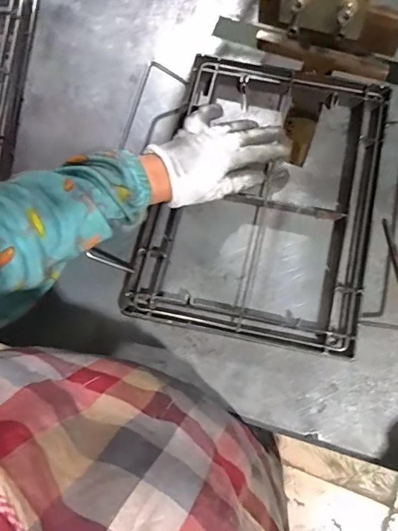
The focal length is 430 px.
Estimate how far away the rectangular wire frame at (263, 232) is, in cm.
49.0
